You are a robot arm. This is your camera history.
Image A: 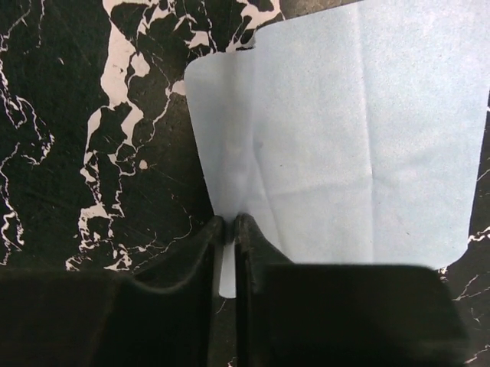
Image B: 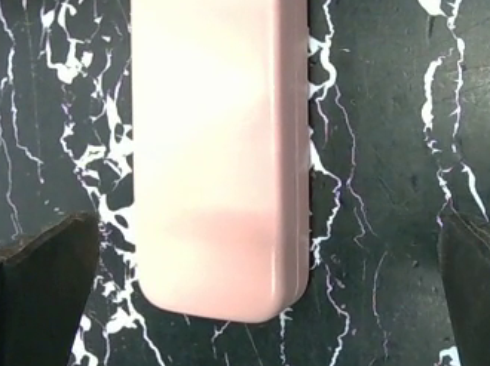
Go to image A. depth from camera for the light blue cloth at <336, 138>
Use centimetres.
The light blue cloth at <336, 138> has a depth from the camera of 12.9 centimetres.
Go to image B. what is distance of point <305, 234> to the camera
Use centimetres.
The z-distance from the camera to point <305, 234> is 23.3 centimetres.
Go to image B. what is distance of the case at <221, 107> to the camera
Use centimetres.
The range from the camera to the case at <221, 107> is 22.2 centimetres.
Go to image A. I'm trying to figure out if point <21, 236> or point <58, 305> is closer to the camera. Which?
From the camera's viewpoint, the closer of point <21, 236> and point <58, 305> is point <58, 305>.
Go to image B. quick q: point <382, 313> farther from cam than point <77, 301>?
yes
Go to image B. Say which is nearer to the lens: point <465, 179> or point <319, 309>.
From the camera's viewpoint, the closer of point <465, 179> and point <319, 309> is point <465, 179>.
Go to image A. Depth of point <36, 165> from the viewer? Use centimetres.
Looking through the camera, point <36, 165> is about 14.0 centimetres away.
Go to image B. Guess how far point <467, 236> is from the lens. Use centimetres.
The range from the camera to point <467, 236> is 12.4 centimetres.
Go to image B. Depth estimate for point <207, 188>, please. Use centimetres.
The range from the camera to point <207, 188> is 22.8 centimetres.
